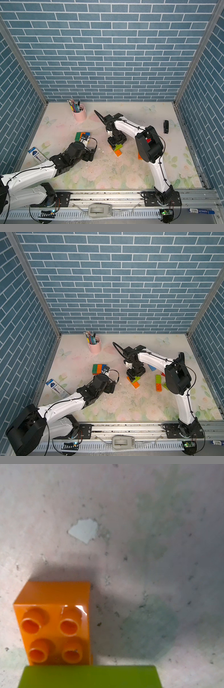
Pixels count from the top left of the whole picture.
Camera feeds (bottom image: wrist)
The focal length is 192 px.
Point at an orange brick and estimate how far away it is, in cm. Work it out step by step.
Location: (54, 622)
Edge pixels: (17, 624), (88, 621)
Span in the image = √((88 − 17)² + (624 − 621)²) = 71 px
Physical span ≈ 2.9 cm
Distance = focal length × physical span ÷ span in the image = 192 × 2.9 ÷ 71 = 7.8 cm
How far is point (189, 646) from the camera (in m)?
0.113
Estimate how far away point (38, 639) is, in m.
0.083
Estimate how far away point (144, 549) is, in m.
0.086
